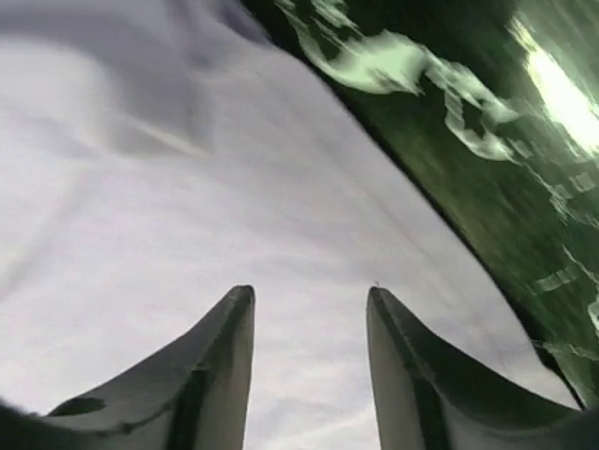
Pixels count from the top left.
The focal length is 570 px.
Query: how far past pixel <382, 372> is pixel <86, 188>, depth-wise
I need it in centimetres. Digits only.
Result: 10.1
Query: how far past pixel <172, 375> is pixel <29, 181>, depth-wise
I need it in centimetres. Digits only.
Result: 13.6
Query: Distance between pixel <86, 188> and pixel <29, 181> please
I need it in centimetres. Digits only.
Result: 2.5
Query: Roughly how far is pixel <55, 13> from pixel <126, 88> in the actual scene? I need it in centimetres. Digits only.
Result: 3.2
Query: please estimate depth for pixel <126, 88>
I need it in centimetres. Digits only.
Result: 19.4
